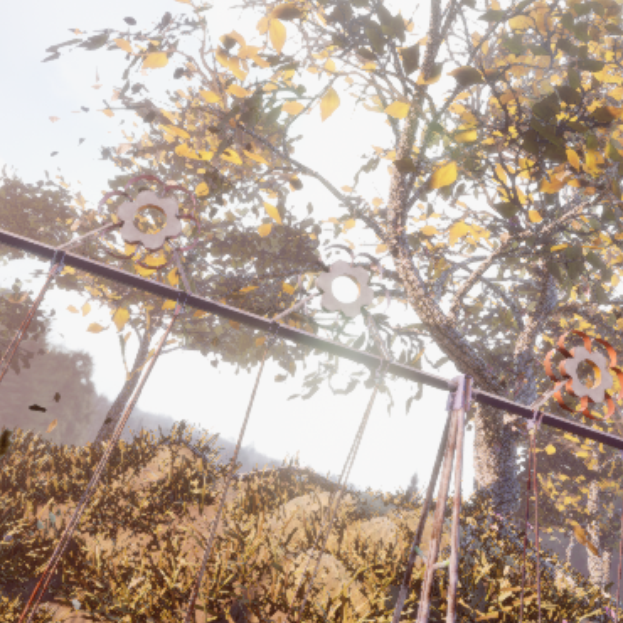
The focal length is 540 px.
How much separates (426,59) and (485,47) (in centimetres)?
220

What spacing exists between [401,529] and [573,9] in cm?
1590

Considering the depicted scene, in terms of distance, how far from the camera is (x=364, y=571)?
14.1 meters

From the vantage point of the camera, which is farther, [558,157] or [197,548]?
[197,548]

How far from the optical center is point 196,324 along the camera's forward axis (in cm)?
5011

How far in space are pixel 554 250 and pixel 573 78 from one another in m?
8.37

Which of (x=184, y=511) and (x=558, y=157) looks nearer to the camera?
(x=558, y=157)

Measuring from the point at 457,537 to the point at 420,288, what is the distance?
45.7ft

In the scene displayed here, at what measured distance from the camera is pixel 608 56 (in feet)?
72.8

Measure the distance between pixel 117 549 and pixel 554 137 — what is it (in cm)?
1702

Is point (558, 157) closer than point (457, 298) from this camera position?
Yes

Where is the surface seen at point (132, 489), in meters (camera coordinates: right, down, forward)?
(-6.02, 5.87, 19.62)

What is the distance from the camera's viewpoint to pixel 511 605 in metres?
13.8

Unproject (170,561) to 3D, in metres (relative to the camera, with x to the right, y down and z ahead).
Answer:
(-3.59, 6.37, 15.21)

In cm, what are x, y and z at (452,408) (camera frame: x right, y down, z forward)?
(175, 114, 670)

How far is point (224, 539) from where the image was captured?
16.0 meters

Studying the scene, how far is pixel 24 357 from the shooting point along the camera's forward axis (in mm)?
41107

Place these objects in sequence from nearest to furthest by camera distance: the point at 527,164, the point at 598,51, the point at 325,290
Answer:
the point at 325,290
the point at 527,164
the point at 598,51

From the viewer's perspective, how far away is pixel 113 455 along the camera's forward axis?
19916mm

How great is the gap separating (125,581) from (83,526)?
406 cm

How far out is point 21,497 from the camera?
17778 mm

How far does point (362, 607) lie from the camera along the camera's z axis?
42.4 feet

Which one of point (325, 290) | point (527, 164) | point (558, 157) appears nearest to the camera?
point (325, 290)
